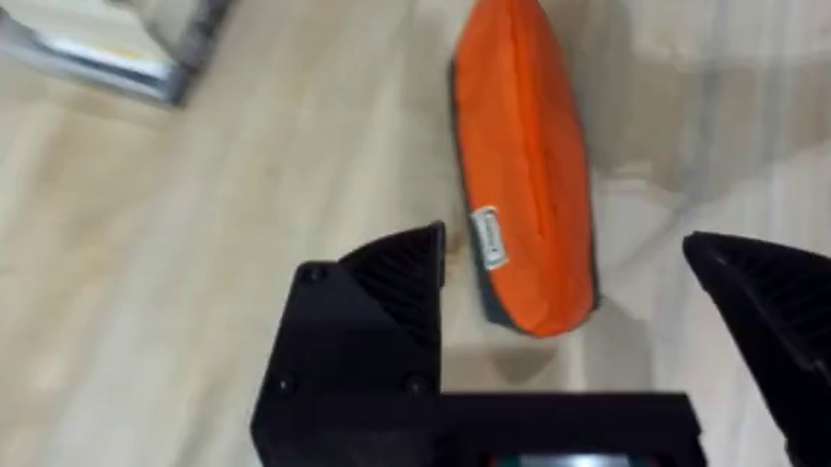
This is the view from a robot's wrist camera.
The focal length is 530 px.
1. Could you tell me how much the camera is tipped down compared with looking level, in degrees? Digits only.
75
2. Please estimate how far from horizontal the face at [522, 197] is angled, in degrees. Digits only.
60
